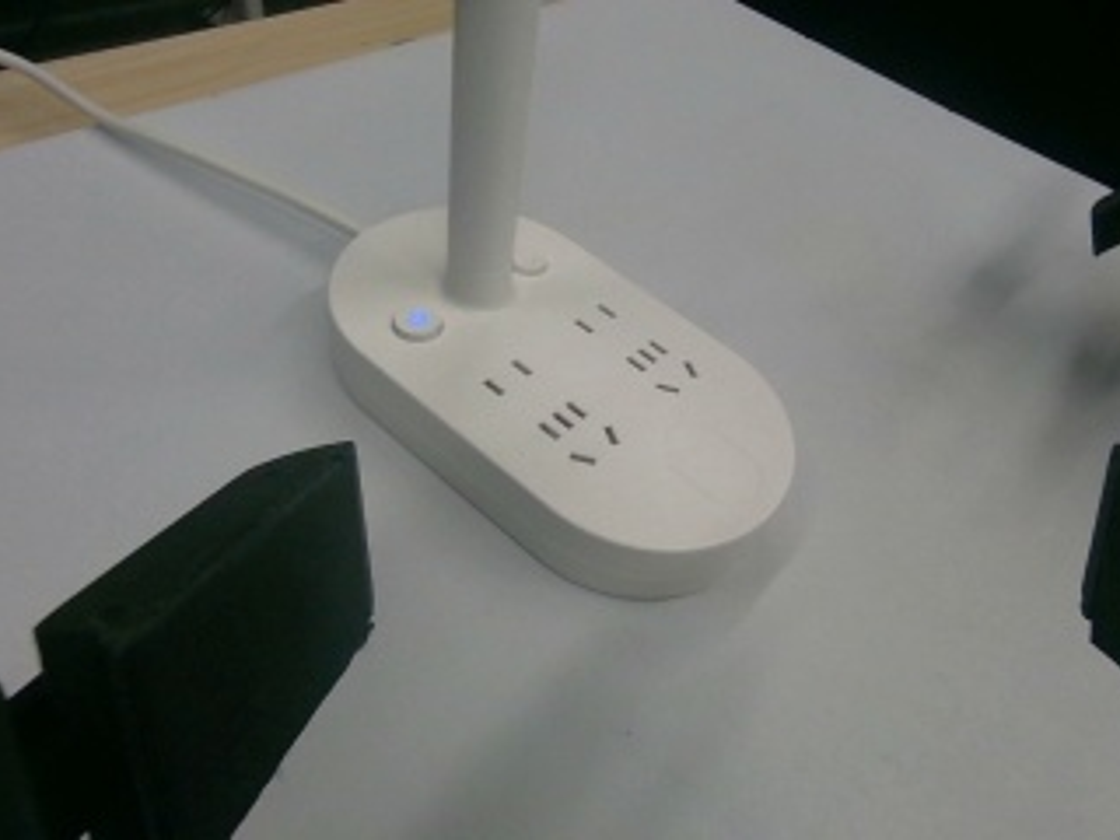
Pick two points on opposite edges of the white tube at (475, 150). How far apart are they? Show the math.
Real span ≈ 2.2 cm
Opposite edges: (448, 148), (521, 155)
Span in the image = √((521 - 448)² + (155 - 148)²) = 73 px
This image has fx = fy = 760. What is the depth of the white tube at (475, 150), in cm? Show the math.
Depth = focal length × real span / span in the image = 760 × 2.2 / 73 = 22.9 cm
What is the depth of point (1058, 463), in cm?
32.5
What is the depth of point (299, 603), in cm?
7.4
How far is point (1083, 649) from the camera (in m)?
0.264
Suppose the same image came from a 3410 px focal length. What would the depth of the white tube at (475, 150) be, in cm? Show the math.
Depth = focal length × real span / span in the image = 3410 × 2.2 / 73 = 102.8 cm
